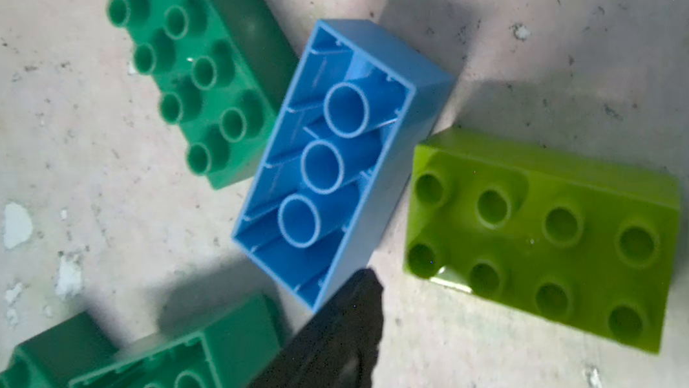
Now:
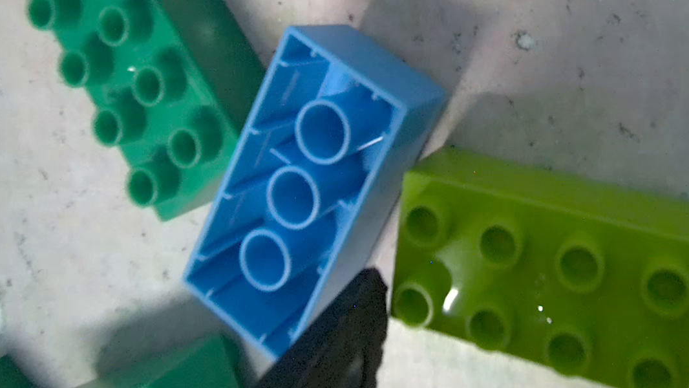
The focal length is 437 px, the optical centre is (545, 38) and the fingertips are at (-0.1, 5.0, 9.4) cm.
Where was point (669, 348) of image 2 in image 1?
[640, 298]
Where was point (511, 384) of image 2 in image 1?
[512, 341]
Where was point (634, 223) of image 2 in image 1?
[610, 188]
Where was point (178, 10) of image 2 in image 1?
[227, 8]
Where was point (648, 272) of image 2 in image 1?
[621, 229]
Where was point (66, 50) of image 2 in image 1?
[138, 44]
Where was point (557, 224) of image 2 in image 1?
[543, 188]
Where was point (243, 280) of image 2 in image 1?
[281, 239]
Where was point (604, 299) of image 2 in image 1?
[584, 253]
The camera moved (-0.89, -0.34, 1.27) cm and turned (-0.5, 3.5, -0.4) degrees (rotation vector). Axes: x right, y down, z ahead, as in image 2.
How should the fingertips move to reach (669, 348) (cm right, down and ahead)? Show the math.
In image 1: (640, 298)
Lens distortion: small
Without the rotation = (640, 298) rotated by (0.5, -3.5, 0.4) degrees = (610, 291)
Parallax in x = 610 - 669 = -59 px
Pixels from centre = 610 - 545 = 65 px
Depth = (focal length × move right - pixels from centre × move ahead) / parallax = (437 × (-0.89) - 65 × 1.27) / (-59) = (-388.93 - 82.55) / (-59) = -471.48 / (-59) = 8.0 cm
Right of the camera ≈ 2.3 cm
Down from the camera ≈ 5.3 cm
From the fingertips = (right, down, depth) - fingertips = (2.3, 5.3, 8.0) - (-0.1, 5.0, 9.4) = (2.4, 0.3, -1.4) cm
Between the fingers? maybe
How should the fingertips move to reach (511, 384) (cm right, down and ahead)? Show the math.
In image 1: (512, 341)
Lens distortion: small
Without the rotation = (512, 341) rotated by (0.5, -3.5, 0.4) degrees = (483, 337)
Parallax in y = 337 - 384 = -47 px
Pixels from centre = 337 - 38 = 299 px
Depth = (focal length × move down - pixels from centre × move ahead) / parallax = (437 × (-0.34) - 299 × 1.27) / (-47) = (-148.58 - 379.73) / (-47) = -528.31 / (-47) = 11.2 cm
Right of the camera ≈ -0.9 cm
Down from the camera ≈ 8.3 cm
From the fingertips = (right, down, depth) - fingertips = (-0.9, 8.3, 11.2) - (-0.1, 5.0, 9.4) = (-0.8, 3.3, 1.8) cm
Between the fingers? no
